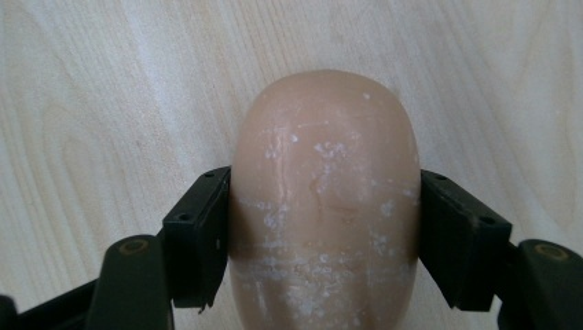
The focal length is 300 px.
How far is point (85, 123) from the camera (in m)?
0.109
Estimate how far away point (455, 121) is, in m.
0.112
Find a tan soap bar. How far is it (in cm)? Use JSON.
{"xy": [326, 182], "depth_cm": 7.0}
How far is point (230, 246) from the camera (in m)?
0.082
